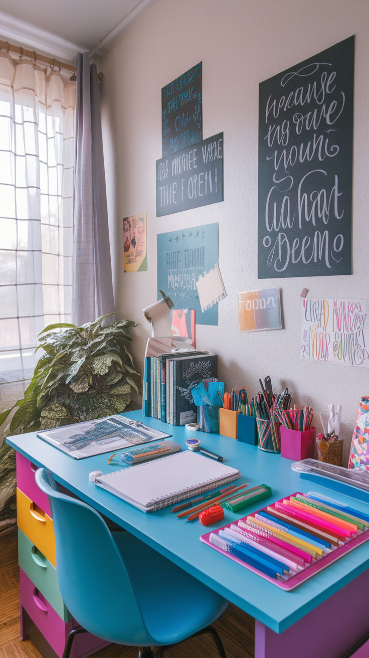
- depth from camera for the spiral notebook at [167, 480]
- about 3.5 ft
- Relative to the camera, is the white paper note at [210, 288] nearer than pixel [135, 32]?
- yes
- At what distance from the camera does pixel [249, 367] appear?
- about 4.8 ft
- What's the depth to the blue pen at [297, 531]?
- about 2.8 ft
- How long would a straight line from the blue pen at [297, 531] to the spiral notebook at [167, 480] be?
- about 1.0 ft
